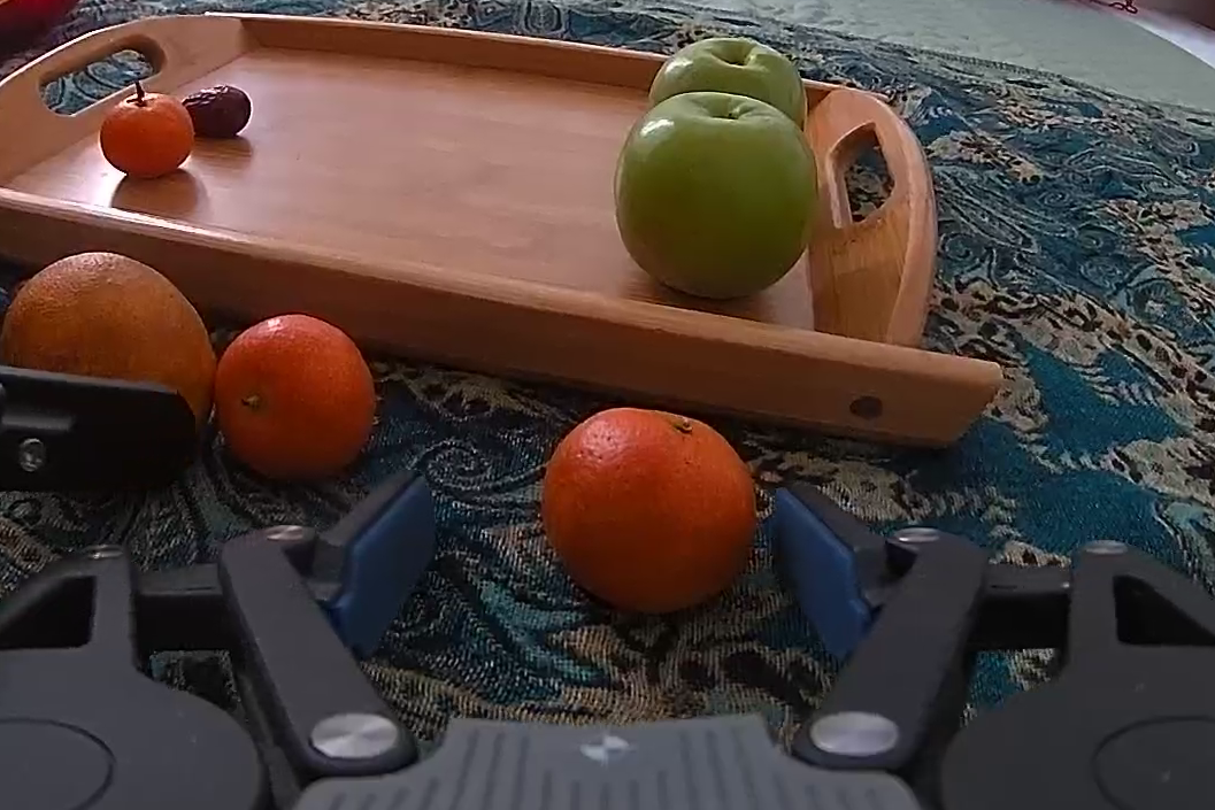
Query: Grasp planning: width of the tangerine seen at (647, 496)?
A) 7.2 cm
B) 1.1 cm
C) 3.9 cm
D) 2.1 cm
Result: C)
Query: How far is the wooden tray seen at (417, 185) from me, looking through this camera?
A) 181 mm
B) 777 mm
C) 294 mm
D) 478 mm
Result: C)
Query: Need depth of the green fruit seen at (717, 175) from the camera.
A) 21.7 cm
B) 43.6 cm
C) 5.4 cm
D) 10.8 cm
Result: A)
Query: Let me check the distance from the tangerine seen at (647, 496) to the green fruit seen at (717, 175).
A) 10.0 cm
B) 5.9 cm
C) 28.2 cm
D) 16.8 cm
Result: A)
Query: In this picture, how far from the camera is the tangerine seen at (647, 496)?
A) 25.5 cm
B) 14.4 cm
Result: B)
